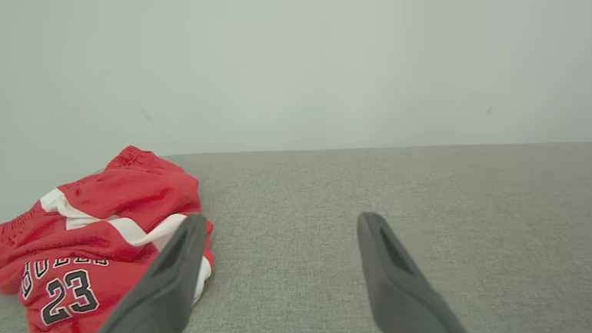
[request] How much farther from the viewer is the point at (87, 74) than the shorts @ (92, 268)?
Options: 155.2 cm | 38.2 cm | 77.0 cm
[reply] 38.2 cm
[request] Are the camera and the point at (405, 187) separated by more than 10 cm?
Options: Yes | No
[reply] Yes
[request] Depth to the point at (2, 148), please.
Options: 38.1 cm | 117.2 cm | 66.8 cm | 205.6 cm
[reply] 66.8 cm
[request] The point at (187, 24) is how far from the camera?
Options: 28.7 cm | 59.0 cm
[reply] 59.0 cm
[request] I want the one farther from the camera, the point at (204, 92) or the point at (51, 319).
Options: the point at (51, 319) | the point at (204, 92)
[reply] the point at (204, 92)
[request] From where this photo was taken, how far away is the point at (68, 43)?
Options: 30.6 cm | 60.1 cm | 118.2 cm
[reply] 60.1 cm
